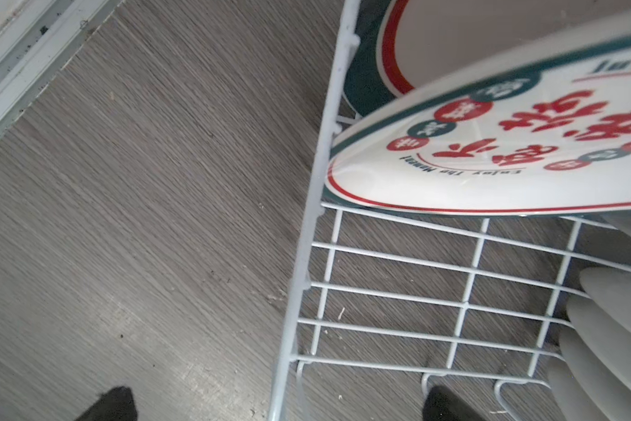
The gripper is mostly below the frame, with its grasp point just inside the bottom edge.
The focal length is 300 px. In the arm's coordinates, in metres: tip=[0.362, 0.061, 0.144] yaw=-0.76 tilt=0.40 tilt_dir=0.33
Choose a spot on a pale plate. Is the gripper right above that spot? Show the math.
Pale plate: pixel (623, 91)
Spot straight below the gripper: (238, 287)
Error right in the image: about 0.085 m
Error up in the image: about 0.085 m
Image right, in the arm's axes = (cos(yaw), sin(yaw)) = (cos(-0.76), sin(-0.76)) = (0.725, -0.689)
Image up, in the arm's axes = (-sin(yaw), cos(yaw)) = (0.689, 0.725)
Move = error right * image right + error up * image up = 0.085 * (0.725, -0.689) + 0.085 * (0.689, 0.725) = (0.120, 0.003) m
New position = tip + move = (0.362, 0.061) + (0.120, 0.003) = (0.482, 0.064) m
Length of the move = sqrt(0.120^2 + 0.003^2) = 0.120 m
Lined up (within 0.02 m)? 0.120 >= 0.02, so no
